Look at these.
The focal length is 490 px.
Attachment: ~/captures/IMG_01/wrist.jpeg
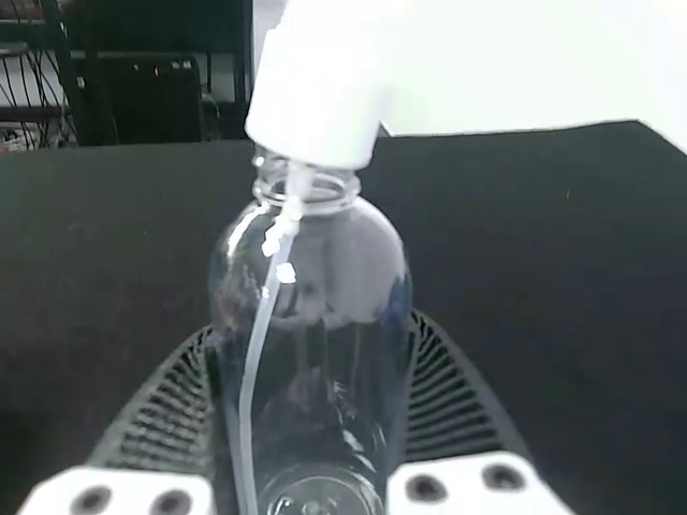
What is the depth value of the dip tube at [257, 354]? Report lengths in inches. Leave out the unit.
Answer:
4.0
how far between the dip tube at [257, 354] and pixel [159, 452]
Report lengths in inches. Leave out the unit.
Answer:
1.0
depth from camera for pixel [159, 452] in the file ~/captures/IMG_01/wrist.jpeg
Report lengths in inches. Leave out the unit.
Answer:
3.4
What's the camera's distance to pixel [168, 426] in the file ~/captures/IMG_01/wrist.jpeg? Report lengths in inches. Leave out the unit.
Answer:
3.6
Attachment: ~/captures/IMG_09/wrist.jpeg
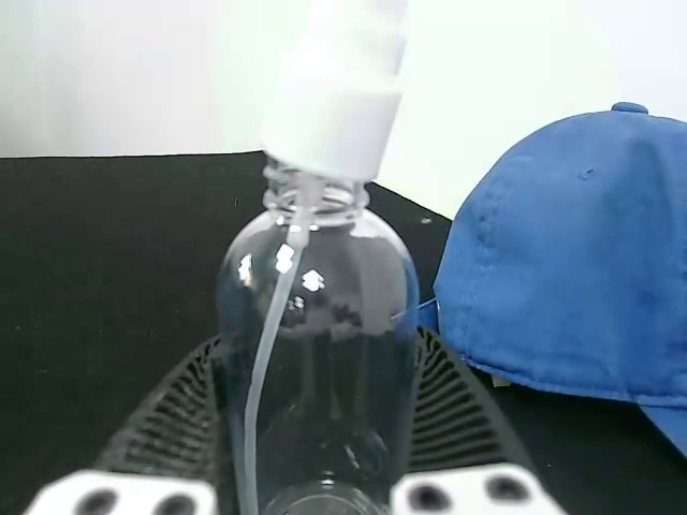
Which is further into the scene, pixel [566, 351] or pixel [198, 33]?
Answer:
pixel [198, 33]
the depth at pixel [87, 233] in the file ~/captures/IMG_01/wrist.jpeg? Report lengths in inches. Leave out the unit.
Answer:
11.7
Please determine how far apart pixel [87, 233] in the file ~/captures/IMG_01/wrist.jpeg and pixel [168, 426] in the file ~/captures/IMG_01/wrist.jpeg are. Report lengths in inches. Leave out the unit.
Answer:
9.5
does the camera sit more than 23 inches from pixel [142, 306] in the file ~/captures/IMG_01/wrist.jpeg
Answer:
Nope.
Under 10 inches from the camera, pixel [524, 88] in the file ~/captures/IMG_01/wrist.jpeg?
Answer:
Nope.
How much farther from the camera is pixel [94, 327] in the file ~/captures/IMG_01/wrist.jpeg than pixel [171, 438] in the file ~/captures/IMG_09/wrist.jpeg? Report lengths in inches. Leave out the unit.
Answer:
6.0
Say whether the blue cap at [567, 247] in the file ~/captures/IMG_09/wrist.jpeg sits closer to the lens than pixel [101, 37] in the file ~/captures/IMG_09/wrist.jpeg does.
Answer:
Yep.
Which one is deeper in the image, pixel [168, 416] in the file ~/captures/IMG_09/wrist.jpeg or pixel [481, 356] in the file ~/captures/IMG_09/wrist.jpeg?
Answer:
pixel [481, 356] in the file ~/captures/IMG_09/wrist.jpeg
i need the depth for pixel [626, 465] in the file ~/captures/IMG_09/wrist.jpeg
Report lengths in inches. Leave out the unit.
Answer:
7.1
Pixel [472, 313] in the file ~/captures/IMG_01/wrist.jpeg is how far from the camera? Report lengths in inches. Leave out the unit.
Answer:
10.7
